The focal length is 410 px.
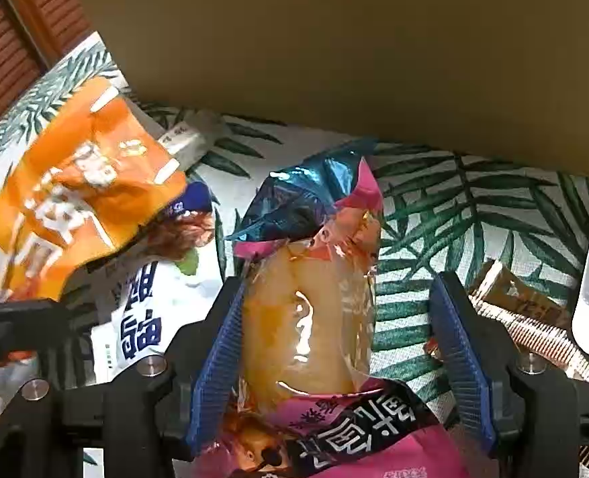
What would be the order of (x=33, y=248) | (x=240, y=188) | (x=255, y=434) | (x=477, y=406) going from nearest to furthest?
1. (x=477, y=406)
2. (x=255, y=434)
3. (x=33, y=248)
4. (x=240, y=188)

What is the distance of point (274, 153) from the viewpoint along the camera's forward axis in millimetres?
186

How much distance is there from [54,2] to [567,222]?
893mm

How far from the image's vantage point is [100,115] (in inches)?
5.48

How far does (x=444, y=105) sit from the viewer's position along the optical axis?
0.135 meters

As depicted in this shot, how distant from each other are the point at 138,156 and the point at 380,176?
9.2 cm

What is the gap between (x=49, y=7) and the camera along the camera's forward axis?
2.034ft

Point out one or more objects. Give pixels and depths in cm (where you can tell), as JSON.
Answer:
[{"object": "clear window", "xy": [303, 323]}, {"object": "brown wafer bar", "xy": [527, 321], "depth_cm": 10.5}]

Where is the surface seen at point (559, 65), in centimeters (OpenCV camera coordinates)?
(7.8, -4.9, 9.6)

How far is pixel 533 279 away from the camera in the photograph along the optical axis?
0.117 m

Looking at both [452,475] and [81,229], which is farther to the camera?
[81,229]

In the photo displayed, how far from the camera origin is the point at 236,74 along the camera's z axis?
179 mm

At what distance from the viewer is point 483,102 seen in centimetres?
12.4

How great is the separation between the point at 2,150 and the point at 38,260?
255 millimetres

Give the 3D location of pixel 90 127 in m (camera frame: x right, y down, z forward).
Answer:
(-0.078, -0.039, 0.138)

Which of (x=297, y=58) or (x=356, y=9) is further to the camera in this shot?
(x=297, y=58)

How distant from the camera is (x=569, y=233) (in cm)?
12.0

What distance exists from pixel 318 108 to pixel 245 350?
110 mm
